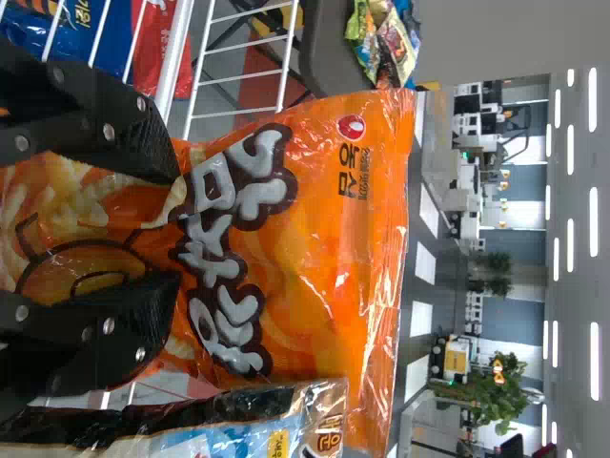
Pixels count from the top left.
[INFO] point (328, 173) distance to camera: 14 cm
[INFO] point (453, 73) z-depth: 194 cm
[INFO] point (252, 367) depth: 15 cm
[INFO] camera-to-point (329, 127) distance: 14 cm
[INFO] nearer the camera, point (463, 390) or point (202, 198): point (202, 198)
